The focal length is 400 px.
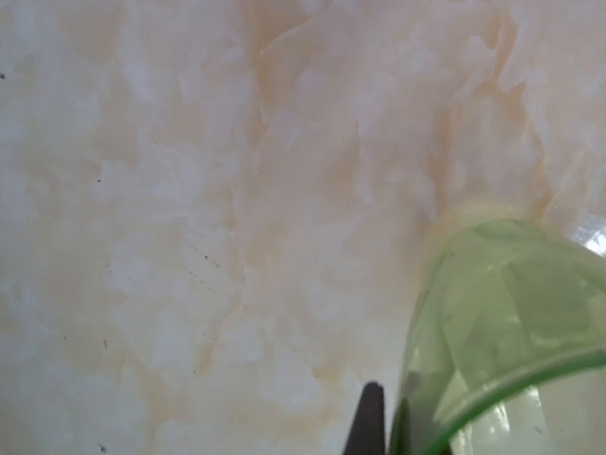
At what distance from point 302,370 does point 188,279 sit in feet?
0.207

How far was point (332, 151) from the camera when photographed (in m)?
0.164

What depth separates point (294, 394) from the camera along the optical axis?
18.9 centimetres

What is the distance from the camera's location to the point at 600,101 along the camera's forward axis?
0.125 m

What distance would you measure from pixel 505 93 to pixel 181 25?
13.7cm

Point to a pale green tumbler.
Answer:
(597,377)

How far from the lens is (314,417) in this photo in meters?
0.188

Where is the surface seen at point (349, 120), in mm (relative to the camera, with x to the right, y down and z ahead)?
(19, -41, 159)

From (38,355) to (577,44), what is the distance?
0.274m

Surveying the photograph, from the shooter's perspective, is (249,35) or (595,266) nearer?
(595,266)

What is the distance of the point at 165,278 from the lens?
0.200 m

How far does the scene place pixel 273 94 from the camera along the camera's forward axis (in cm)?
16.8

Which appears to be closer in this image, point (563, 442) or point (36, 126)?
point (563, 442)

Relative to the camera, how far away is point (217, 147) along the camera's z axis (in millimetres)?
181

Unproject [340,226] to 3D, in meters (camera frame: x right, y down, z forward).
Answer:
(0.017, 0.000, 0.169)

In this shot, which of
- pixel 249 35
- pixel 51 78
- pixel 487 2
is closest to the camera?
pixel 487 2

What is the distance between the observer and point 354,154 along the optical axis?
161 mm
